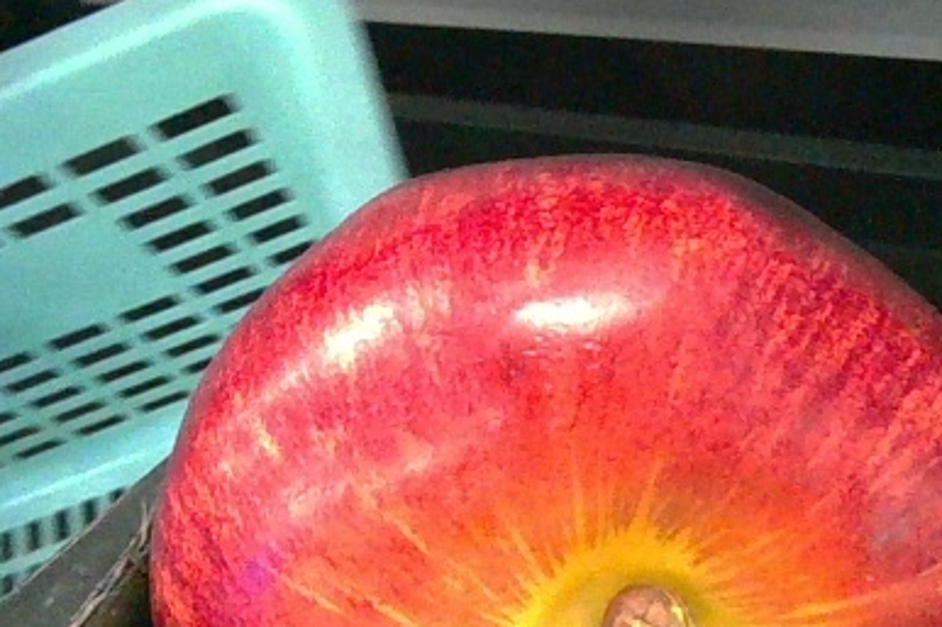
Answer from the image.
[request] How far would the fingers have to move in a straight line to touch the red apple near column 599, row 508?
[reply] Estimated at 3.6 centimetres.
